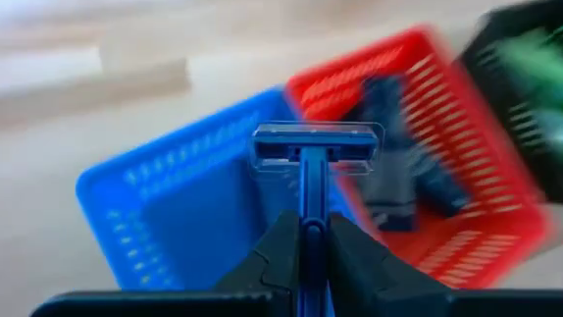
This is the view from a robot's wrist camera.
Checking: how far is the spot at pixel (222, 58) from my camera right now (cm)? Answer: 25.5 centimeters
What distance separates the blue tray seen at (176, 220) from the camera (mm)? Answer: 204 millimeters
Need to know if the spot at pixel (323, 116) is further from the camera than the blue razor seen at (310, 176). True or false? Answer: true
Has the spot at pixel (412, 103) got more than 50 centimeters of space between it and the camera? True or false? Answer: false
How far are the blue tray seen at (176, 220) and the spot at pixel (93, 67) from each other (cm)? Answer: 12.6 centimeters
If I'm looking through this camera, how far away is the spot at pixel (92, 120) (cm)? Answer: 21.7 centimeters
